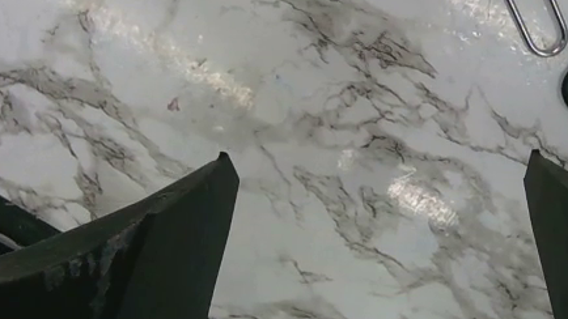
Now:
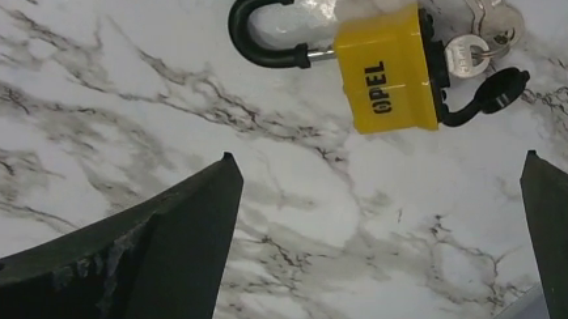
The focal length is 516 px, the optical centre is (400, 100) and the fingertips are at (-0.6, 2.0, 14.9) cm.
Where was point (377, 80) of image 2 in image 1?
out of view
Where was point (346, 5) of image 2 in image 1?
out of view
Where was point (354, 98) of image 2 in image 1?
out of view
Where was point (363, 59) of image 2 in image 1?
out of view
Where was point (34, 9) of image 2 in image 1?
[432, 82]
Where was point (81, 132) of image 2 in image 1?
[435, 179]
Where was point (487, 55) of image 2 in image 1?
out of view
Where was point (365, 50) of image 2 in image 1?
out of view
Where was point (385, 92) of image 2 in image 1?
out of view
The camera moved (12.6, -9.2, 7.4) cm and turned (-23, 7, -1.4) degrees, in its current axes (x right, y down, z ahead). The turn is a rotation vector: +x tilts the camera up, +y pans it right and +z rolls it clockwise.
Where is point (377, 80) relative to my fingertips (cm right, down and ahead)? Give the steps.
Match in image 1: out of view, so can't triangulate
Estimated depth ~ 19.6 cm
Right of the camera = (x - centre x) * depth / focal length = (377 - 400) * 19.6 / 516 = -0.9 cm
Down from the camera = (y - centre y) * depth / focal length = (80 - 100) * 19.6 / 516 = -0.8 cm
Offset = (right, down, depth) - fingertips = (-0.9, -0.8, 19.6) - (-0.6, 2.0, 14.9) = (-0.3, -2.8, 4.7) cm
If I closed now, would that point be between the fingertips? no
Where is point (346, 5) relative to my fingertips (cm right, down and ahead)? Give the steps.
Match in image 1: out of view, so can't triangulate
Estimated depth ~ 20.7 cm
Right of the camera = (x - centre x) * depth / focal length = (346 - 400) * 20.7 / 516 = -2.2 cm
Down from the camera = (y - centre y) * depth / focal length = (5 - 100) * 20.7 / 516 = -3.8 cm
Offset = (right, down, depth) - fingertips = (-2.2, -3.8, 20.7) - (-0.6, 2.0, 14.9) = (-1.6, -5.8, 5.8) cm
If I closed now, would that point be between the fingertips? no
